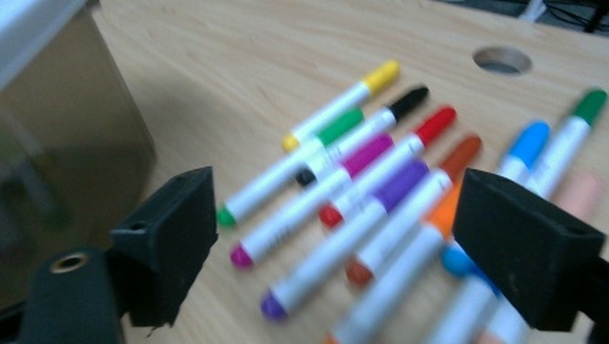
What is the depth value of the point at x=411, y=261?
163 millimetres

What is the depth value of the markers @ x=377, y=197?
189 millimetres

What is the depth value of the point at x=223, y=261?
188 millimetres

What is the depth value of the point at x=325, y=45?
333 millimetres

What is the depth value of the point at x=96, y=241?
181 millimetres

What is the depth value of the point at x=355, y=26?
354 millimetres

